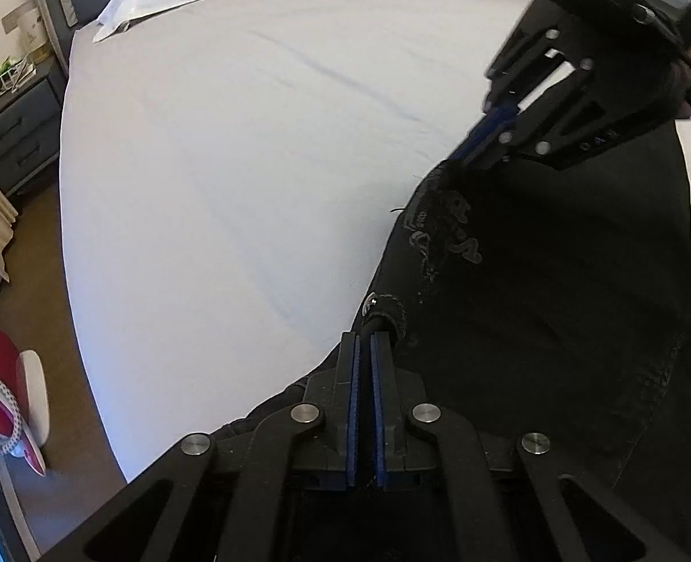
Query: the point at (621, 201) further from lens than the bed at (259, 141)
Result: Nope
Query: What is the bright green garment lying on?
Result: The garment is actually black or very dark, not bright green, and it lies on a pale sheet.
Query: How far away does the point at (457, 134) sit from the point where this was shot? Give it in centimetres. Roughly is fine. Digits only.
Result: 35
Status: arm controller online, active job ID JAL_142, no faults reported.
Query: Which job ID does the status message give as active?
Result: JAL_142
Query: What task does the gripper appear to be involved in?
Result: It seems to be handling or spreading out a dark garment on a bed, possibly to fold it.
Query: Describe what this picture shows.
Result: Two black grippers with blue inner pads hold the edge of a dark garment on a bed with a pale sheet, with a grey drawer unit and a red and white object on the brown floor to the left.
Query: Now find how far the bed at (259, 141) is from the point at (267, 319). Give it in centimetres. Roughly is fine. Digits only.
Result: 21
